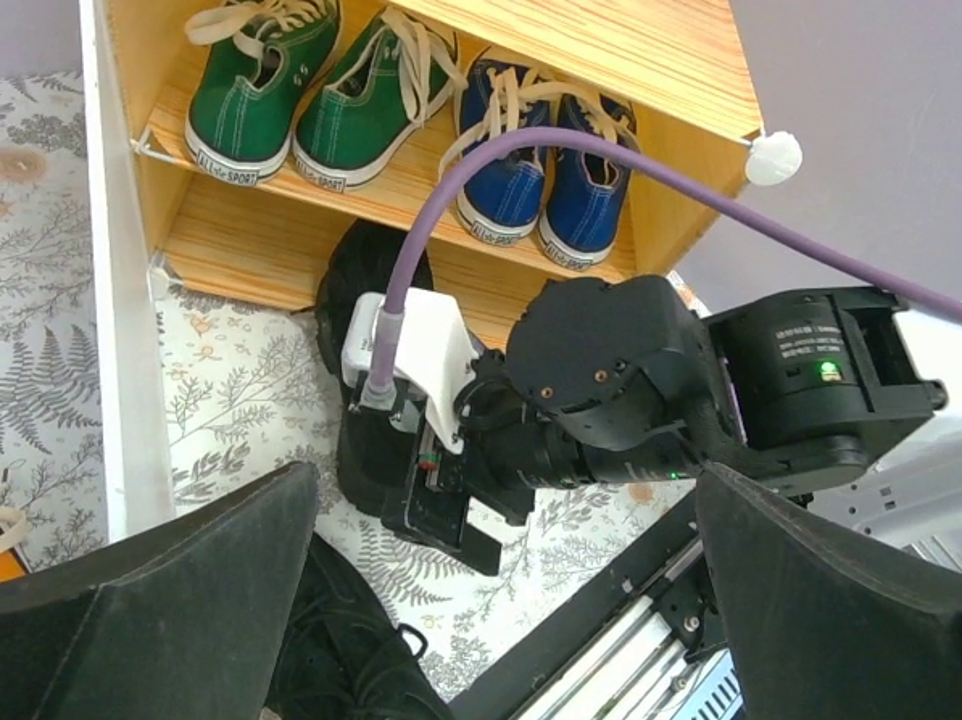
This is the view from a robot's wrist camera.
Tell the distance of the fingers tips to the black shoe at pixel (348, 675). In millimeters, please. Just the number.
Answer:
297
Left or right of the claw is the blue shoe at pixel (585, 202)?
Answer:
right
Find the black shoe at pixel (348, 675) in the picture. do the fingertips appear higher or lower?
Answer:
higher
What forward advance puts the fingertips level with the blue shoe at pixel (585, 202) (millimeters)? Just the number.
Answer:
341
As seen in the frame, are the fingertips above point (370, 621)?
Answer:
yes
